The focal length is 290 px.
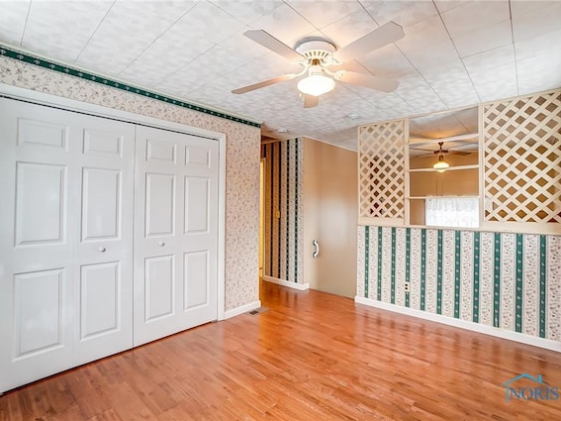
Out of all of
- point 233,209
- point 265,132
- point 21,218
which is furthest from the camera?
point 265,132

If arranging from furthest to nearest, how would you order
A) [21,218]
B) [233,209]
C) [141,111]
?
1. [233,209]
2. [141,111]
3. [21,218]

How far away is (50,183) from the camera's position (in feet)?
7.57

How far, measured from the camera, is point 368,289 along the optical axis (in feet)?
12.7

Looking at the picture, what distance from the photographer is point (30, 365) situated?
2.23 meters

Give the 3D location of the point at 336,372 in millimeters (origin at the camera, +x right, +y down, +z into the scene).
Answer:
(448, 1277, 2294)

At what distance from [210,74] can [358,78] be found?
4.13ft

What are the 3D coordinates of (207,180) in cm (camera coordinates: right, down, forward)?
(-79, -32, 325)

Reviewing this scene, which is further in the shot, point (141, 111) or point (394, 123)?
point (394, 123)

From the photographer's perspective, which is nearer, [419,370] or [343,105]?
[419,370]

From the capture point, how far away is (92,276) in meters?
2.51

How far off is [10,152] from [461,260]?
4112 mm

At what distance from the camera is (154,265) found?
2.89 metres

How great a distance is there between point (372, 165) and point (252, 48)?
2394mm

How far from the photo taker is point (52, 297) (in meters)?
2.33

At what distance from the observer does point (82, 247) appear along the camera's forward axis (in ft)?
8.08

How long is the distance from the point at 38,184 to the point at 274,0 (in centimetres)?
210

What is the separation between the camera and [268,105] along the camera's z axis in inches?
125

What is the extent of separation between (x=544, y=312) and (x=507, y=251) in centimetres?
62

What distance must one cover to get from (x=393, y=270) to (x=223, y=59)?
3012 millimetres

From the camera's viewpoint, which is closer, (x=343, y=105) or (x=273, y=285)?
(x=343, y=105)

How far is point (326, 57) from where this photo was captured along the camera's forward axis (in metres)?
1.97

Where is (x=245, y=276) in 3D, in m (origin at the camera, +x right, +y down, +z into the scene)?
(-0.43, 0.83, 3.71)
